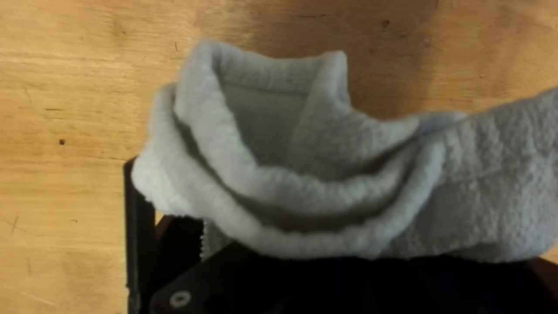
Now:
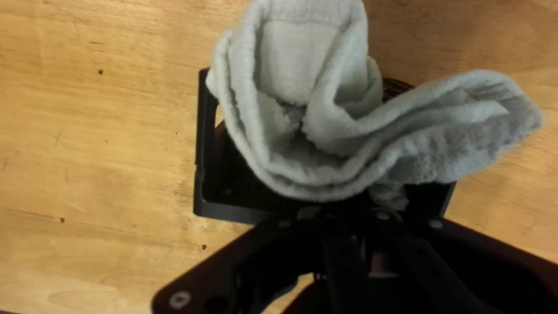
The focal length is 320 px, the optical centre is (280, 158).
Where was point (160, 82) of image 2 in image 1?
[136, 146]
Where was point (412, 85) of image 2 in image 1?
hidden
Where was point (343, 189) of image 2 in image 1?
moved
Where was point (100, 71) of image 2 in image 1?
[61, 141]
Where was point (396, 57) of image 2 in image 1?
[402, 93]
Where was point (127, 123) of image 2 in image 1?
[99, 197]
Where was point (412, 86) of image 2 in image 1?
hidden
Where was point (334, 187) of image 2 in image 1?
moved
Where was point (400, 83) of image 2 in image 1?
hidden
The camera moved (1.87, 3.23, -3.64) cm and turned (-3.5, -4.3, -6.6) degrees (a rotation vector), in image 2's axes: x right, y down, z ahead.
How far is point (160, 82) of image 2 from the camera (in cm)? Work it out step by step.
Match in image 1: (136, 146)
Lens distortion: small
Without the rotation = (136, 146) rotated by (3.5, 4.3, 6.6) degrees = (167, 112)
Parallax in y = 112 − 82 = 30 px
Pixels from centre = 112 − 158 = -46 px
Depth = (focal length × move down − pixels from centre × move ahead) / parallax = (320 × 3.23 − (-46) × (-3.64)) / 30 = (1033.6 − 167.44) / 30 = 866.16 / 30 = 28.9 cm
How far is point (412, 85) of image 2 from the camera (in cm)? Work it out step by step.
Match in image 1: hidden, so can't triangulate
Estimated depth ≈ 27.2 cm
